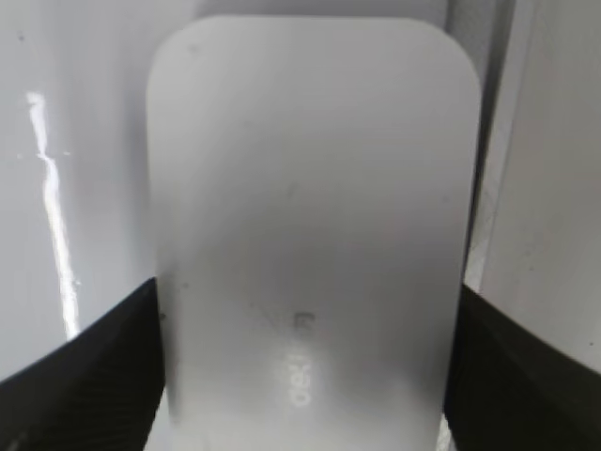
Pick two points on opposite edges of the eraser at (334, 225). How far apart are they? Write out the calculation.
Physical size: about 6.4 cm
Edges: (154, 225), (467, 225)
Size in the image = 467 - 154 = 313 px
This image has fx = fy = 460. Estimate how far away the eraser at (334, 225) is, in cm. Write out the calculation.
Depth = focal length * physical size / size in the image = 460 * 6.4 / 313 = 9.4 cm
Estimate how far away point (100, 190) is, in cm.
13.2
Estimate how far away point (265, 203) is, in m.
0.09
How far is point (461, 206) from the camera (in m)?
0.09
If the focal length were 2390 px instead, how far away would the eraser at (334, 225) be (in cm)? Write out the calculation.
Depth = focal length * physical size / size in the image = 2390 * 6.4 / 313 = 48.9 cm
